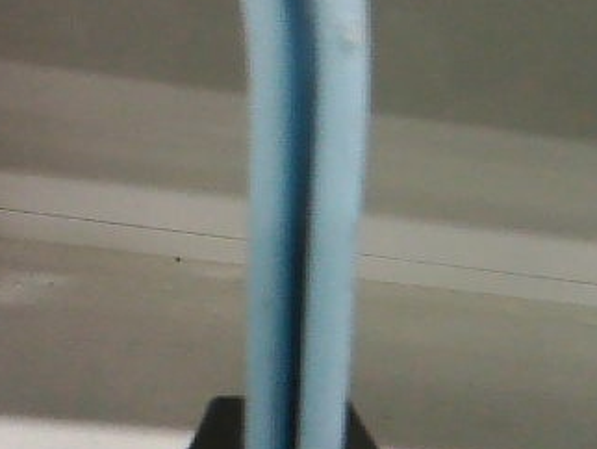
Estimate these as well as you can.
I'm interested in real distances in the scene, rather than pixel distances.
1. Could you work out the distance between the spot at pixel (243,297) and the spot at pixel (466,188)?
around 7.8 in
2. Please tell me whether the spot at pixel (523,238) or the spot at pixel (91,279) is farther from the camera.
the spot at pixel (523,238)
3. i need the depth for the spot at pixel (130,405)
around 17.9 in
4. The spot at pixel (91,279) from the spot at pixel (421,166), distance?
around 9.5 in
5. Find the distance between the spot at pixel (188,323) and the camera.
around 20.7 in
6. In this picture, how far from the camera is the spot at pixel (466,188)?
around 25.5 in
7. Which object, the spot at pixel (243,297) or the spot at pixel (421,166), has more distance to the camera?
the spot at pixel (421,166)
